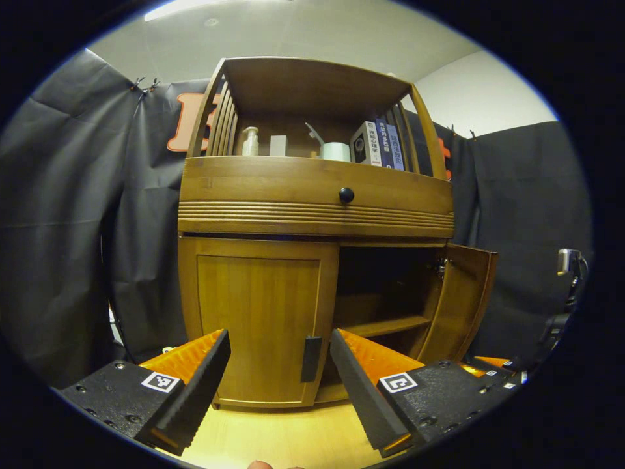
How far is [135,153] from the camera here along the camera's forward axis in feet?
1.645

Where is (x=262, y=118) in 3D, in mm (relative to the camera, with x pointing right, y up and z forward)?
(-169, 485, 642)

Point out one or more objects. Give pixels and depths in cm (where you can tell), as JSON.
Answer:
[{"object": "shoe cabinet", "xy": [315, 195], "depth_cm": 31.6}, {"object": "white cup", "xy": [335, 150], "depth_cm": 48.0}, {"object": "inner shelf", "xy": [387, 324], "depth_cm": 41.1}, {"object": "round dark knob", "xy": [346, 194], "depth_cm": 31.6}, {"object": "pump bottle", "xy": [250, 141], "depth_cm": 53.0}, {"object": "light wooden table", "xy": [282, 436]}]

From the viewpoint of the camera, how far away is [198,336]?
0.947 ft

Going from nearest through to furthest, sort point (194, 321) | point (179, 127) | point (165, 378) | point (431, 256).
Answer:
point (165, 378), point (194, 321), point (431, 256), point (179, 127)

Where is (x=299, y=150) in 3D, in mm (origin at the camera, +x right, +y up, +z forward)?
(-36, 328, 667)

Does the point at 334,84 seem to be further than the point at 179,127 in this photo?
No

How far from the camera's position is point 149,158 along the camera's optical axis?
0.553m

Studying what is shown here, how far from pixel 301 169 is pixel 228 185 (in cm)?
11.8

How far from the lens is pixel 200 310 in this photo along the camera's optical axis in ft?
0.953

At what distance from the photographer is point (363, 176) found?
0.330 metres

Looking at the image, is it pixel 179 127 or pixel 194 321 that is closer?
pixel 194 321

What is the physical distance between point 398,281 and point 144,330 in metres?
0.896

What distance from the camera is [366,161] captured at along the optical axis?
568 mm

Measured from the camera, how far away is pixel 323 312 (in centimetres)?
33.1

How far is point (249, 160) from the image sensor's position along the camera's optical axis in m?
0.298

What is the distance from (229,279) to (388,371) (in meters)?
0.278

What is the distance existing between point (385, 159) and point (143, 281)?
2.927ft
